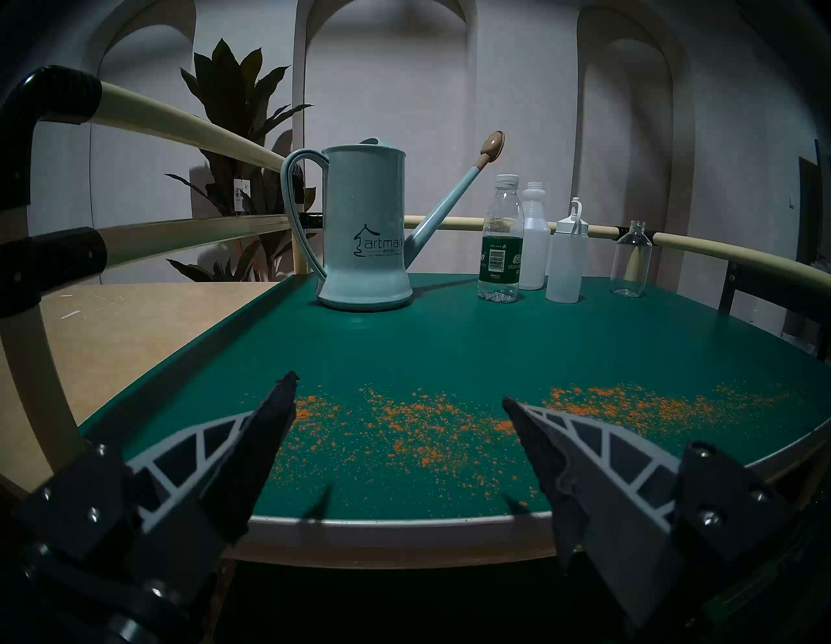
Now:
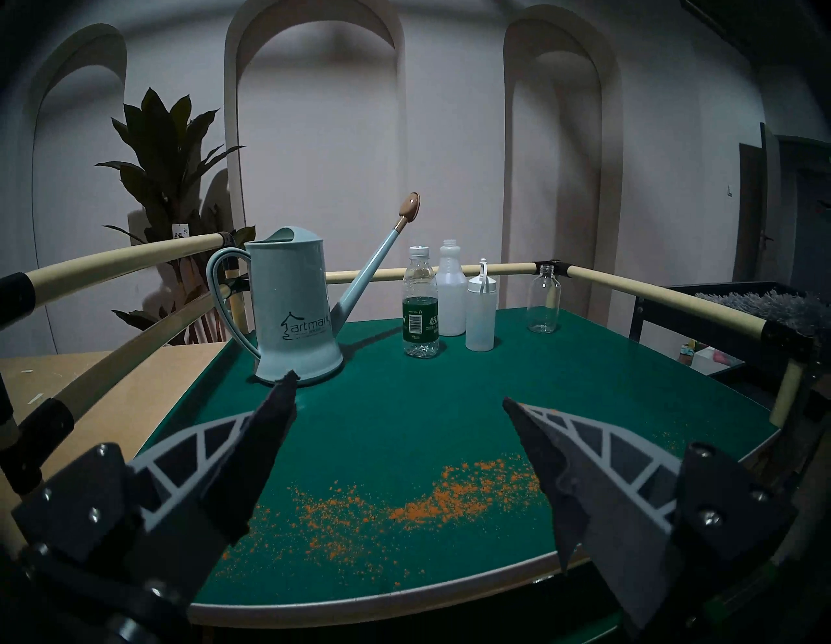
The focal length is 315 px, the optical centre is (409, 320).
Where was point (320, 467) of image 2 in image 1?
[398, 375]
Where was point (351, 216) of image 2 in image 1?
[410, 188]
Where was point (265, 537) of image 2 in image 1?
[331, 435]
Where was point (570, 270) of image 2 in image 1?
[657, 237]
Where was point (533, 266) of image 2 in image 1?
[615, 231]
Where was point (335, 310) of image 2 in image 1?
[408, 241]
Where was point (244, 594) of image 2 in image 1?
[296, 503]
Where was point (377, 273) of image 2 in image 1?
[451, 215]
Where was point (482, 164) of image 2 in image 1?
[552, 141]
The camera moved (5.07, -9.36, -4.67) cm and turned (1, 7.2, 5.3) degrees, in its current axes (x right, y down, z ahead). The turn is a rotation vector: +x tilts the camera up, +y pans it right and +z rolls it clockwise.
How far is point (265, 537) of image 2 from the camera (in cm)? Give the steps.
In image 1: (331, 435)
Lens distortion: too large to triangulate
Estimated depth ≈ 22.1 cm
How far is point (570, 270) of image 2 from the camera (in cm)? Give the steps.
In image 1: (657, 237)
Lens distortion: too large to triangulate
Estimated depth ≈ 71.7 cm
